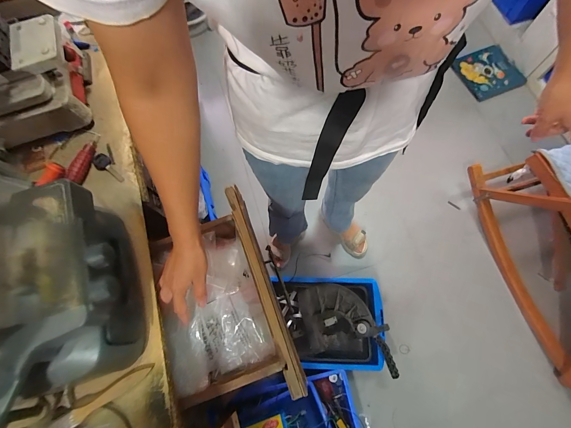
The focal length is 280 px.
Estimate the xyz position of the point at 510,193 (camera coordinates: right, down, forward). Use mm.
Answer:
(855, -76, 1061)

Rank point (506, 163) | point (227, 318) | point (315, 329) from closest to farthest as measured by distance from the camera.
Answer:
1. point (227, 318)
2. point (315, 329)
3. point (506, 163)

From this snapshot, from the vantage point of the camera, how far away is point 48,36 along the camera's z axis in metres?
0.464

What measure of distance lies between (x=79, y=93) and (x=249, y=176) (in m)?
0.835

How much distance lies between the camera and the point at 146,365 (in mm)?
380

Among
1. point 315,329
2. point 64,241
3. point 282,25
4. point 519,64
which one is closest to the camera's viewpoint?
point 282,25

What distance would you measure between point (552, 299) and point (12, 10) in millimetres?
1835

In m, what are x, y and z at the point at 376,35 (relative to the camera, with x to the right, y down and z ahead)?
(0.067, -0.130, 0.210)

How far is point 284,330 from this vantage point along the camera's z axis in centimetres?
42.6

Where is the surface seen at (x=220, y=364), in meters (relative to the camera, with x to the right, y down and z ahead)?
(-0.107, 0.249, 0.446)

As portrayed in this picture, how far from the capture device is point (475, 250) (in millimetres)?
1156

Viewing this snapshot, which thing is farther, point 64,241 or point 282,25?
point 64,241

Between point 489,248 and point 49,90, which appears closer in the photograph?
point 49,90

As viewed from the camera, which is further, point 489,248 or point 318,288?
point 489,248

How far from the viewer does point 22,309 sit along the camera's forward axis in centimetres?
28.0

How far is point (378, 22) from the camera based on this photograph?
0.200m

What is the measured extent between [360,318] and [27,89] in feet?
3.201

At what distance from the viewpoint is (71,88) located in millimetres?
494

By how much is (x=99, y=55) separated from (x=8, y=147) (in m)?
0.262

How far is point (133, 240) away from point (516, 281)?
4.383ft

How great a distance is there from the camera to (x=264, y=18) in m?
0.192

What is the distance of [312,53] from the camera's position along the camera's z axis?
0.218 meters

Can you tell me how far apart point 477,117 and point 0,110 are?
1.719 meters
